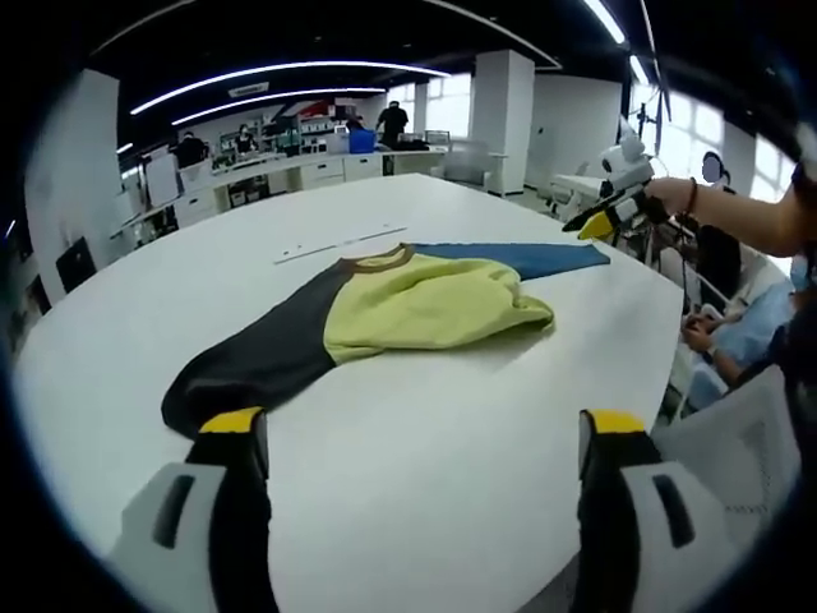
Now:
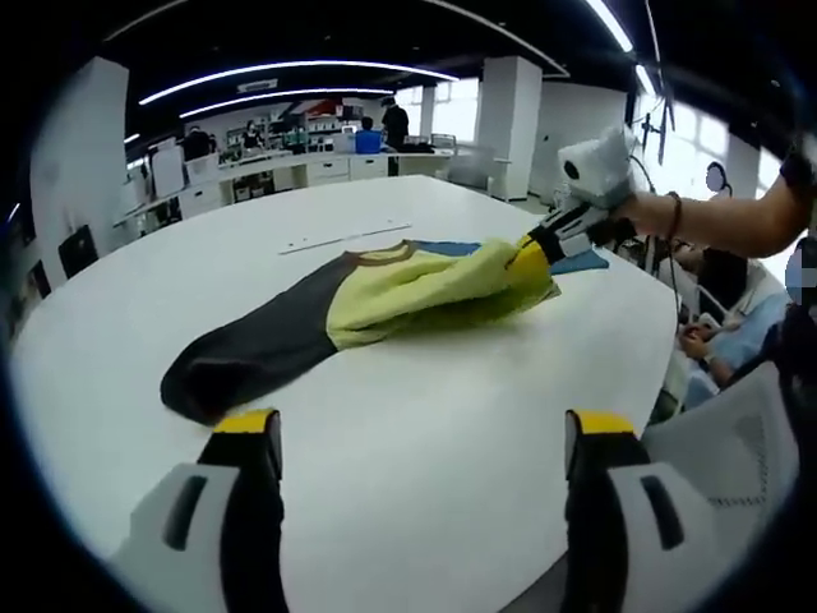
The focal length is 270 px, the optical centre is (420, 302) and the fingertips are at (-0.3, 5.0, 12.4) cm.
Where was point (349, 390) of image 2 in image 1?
[348, 406]
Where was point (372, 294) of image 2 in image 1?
[369, 303]
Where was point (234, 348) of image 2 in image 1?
[232, 366]
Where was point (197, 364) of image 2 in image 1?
[195, 387]
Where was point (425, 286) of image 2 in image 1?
[424, 293]
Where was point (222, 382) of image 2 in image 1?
[221, 404]
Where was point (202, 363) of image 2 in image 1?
[200, 385]
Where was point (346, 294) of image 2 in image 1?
[343, 304]
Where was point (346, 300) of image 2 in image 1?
[343, 311]
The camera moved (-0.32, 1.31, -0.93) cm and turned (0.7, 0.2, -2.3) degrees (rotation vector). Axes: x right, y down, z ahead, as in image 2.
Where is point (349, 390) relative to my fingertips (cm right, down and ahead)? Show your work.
Same point in image 1: (348, 406)
Lens distortion: too large to triangulate
Estimated depth ≈ 24.0 cm
Right of the camera ≈ -6.8 cm
Down from the camera ≈ 8.3 cm
From the fingertips = (right, down, depth) - fingertips = (-6.8, 8.3, 24.0) - (-0.3, 5.0, 12.4) = (-6.5, 3.3, 11.6) cm
Between the fingers? no
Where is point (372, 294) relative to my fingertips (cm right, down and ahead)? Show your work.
Same point in image 1: (369, 303)
Lens distortion: small
Corrected for the turn = (369, 303) rotated by (-0.7, -0.2, 2.3) degrees = (368, 304)
Disparity in y = 304 - 294 = 10 px
Pixels from centre = 304 - 302 = 2 px
Depth = (focal length × move down - pixels from centre × move ahead) / disparity = (270 × 1.31 - 2 × (-0.93)) / 10 = (353.7 - (-1.86)) / 10 = 355.56 / 10 = 35.6 cm
Right of the camera ≈ -6.5 cm
Down from the camera ≈ -1.1 cm
From the fingertips = (right, down, depth) - fingertips = (-6.5, -1.1, 35.6) - (-0.3, 5.0, 12.4) = (-6.2, -6.1, 23.2) cm
Between the fingers? no
